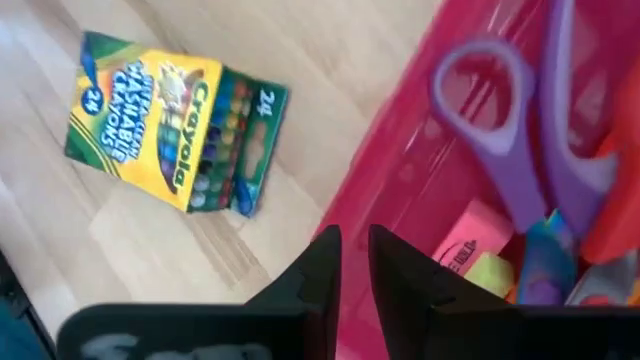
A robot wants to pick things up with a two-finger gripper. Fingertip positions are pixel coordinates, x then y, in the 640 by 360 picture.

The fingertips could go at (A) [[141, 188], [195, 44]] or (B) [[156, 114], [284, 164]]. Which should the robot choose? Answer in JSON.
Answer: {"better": "A", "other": "finger_hits_object"}

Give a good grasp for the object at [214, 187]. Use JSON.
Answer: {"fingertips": [[202, 215], [229, 54]]}

